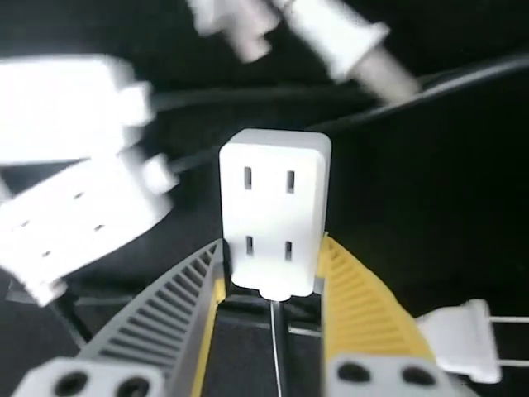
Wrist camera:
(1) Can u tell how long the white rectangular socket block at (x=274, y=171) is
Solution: At its longest, the white rectangular socket block at (x=274, y=171) measures roughly 5.3 cm.
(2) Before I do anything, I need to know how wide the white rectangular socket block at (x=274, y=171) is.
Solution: Measured across, the white rectangular socket block at (x=274, y=171) comes to 3.0 cm.
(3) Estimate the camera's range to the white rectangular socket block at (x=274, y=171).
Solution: The camera is separated from the white rectangular socket block at (x=274, y=171) by 10.3 cm.
